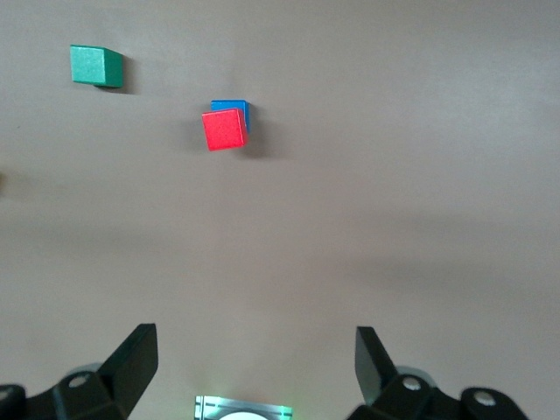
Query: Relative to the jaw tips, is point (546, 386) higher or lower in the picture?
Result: Lower.
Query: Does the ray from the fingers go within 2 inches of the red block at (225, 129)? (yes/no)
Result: No.
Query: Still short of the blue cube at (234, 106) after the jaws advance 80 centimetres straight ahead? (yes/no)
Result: No.
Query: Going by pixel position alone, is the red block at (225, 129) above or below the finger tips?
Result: Above.
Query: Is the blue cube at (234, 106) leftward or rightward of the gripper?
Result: Left.
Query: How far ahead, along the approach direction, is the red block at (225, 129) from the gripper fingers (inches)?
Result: About 11.8 inches.
